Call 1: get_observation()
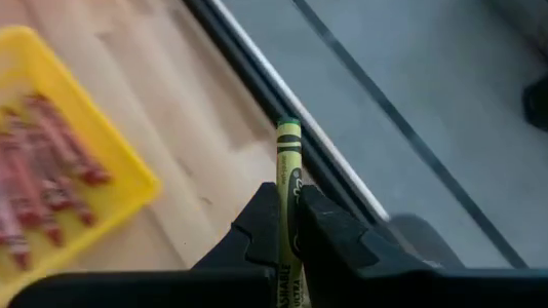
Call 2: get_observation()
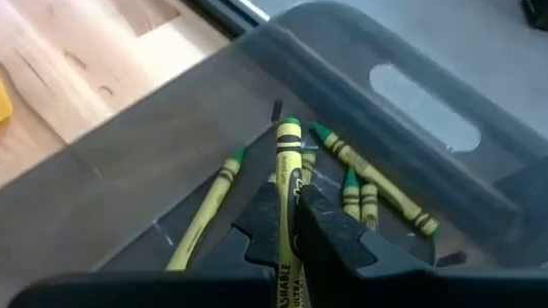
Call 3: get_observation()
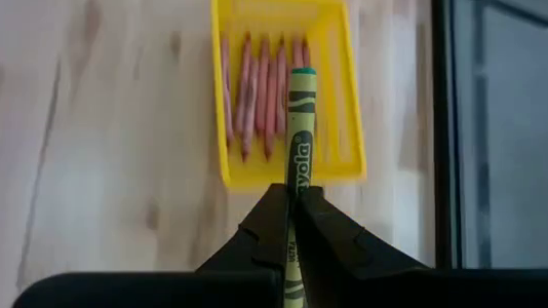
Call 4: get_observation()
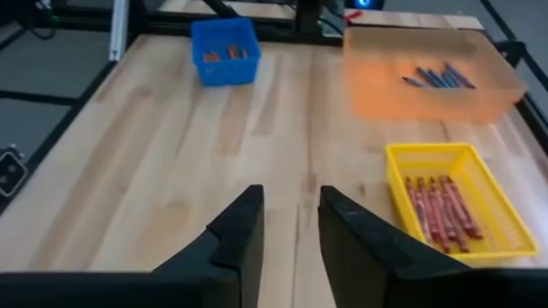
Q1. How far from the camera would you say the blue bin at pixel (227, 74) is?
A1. 0.570 meters

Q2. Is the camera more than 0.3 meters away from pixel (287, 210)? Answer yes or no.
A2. Yes

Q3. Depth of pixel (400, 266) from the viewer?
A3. 0.061 meters

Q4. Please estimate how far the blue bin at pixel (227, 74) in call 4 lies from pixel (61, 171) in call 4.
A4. 0.294 meters

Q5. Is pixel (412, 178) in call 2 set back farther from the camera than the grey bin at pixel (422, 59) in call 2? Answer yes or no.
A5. Yes

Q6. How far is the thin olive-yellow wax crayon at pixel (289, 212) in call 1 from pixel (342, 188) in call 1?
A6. 0.196 meters

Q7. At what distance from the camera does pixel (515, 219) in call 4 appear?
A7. 0.352 meters

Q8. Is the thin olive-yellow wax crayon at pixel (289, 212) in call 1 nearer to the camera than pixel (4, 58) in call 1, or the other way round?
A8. The thin olive-yellow wax crayon at pixel (289, 212) in call 1

